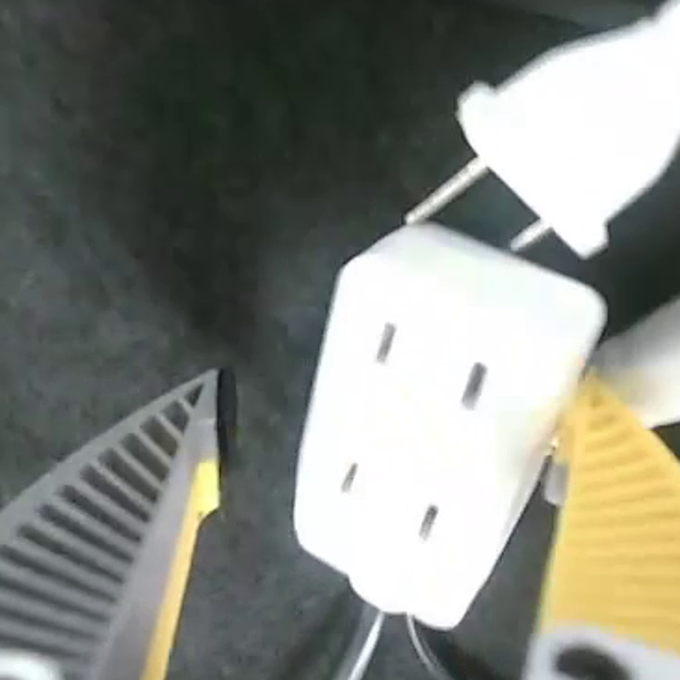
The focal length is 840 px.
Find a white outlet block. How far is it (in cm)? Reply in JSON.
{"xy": [446, 426], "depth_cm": 11.5}
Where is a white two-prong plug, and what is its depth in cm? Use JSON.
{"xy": [586, 147], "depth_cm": 10.3}
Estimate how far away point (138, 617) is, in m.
0.088
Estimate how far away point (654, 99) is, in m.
0.098
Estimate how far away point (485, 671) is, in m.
0.155
